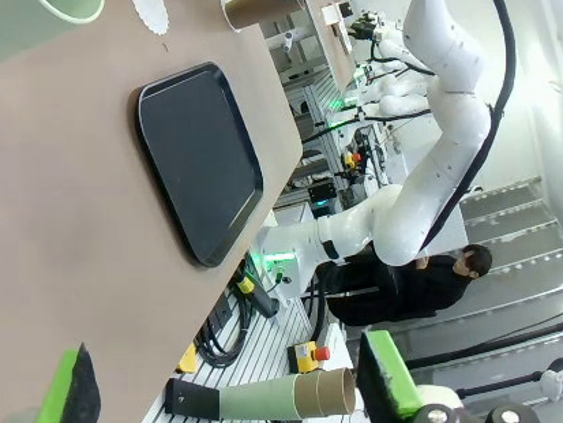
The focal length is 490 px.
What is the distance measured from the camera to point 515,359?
317.5 cm

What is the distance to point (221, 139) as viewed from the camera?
865 mm

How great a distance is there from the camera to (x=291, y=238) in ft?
3.967

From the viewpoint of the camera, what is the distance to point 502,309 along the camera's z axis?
3.739 meters

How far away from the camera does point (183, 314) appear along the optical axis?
599 millimetres

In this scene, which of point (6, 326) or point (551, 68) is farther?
point (551, 68)

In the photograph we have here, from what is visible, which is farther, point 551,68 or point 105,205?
point 551,68

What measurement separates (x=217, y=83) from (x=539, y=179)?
185.83 inches

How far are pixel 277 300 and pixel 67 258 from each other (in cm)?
82.2

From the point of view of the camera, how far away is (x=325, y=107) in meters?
2.907

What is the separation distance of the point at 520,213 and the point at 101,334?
4.993 metres

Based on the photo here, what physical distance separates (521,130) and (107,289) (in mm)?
5023

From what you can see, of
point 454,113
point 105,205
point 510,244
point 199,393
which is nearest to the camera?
point 105,205

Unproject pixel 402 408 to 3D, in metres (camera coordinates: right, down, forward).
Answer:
(0.029, 0.046, 0.108)

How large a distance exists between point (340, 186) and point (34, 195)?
2.602m

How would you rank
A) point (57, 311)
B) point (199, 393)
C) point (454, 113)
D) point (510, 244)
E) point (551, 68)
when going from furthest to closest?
point (510, 244) → point (551, 68) → point (454, 113) → point (199, 393) → point (57, 311)

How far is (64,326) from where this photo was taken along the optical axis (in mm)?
398

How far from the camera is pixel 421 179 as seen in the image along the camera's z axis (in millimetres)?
1028

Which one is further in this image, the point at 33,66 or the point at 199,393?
the point at 199,393

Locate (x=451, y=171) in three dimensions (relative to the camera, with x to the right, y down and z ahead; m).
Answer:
(0.354, -0.080, 0.985)

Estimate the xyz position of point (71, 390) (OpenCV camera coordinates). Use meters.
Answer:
(-0.050, 0.044, 0.107)

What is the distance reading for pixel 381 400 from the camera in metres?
0.119

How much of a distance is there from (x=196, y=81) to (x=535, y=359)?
3.293 m
